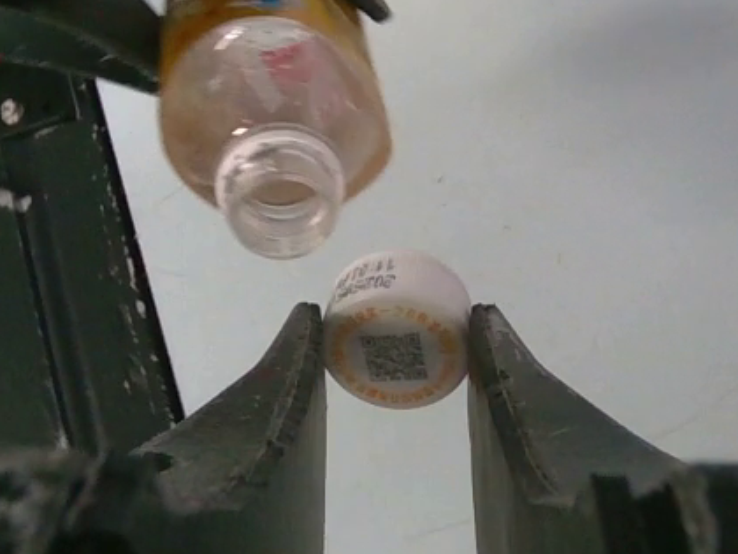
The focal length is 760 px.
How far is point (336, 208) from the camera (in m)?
0.190
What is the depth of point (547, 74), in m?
0.504
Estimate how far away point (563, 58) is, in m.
0.508
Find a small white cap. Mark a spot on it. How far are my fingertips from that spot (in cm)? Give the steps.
Where the fingertips would meet: at (401, 317), depth ≈ 14.9 cm
Small white cap: at (396, 324), depth ≈ 13.6 cm
Ahead = object depth - fingertip depth = 13.6 - 14.9 = -1.3 cm
Right of the fingertips ≈ -0.1 cm
Down from the fingertips ≈ 0.0 cm
Distance = √(ahead² + right² + down²) = √((-1.3)² + (-0.1)² + 0.0²) = 1.3 cm
